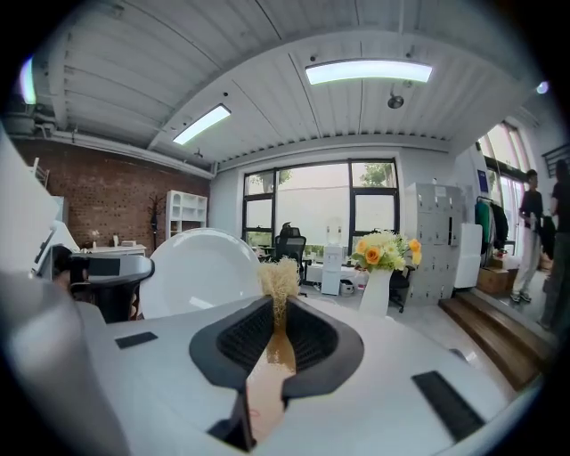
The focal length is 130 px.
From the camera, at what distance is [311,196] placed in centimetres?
276.8

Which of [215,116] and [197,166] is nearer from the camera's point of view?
[215,116]

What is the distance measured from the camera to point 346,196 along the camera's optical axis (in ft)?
8.046

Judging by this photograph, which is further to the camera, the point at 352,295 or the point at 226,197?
the point at 226,197

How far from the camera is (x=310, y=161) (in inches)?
105.07

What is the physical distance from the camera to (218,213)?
3.468m

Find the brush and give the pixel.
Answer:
(279,283)

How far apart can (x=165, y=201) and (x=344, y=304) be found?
411.1 centimetres

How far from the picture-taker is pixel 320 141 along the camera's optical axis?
7.384ft

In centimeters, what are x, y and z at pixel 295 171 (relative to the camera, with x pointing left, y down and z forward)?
(-31.3, -135.7, 290.3)

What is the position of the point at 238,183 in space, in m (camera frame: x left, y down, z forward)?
(1.091, -1.186, 3.200)

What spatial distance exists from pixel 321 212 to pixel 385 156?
1.724 metres

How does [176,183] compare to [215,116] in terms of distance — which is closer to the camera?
[215,116]

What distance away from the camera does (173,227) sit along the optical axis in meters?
2.686

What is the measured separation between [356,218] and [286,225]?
4.449 ft

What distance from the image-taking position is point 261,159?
2.846 meters

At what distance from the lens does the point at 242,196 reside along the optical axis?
3.388m

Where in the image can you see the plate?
[200,272]

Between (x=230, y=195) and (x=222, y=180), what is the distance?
1.926ft
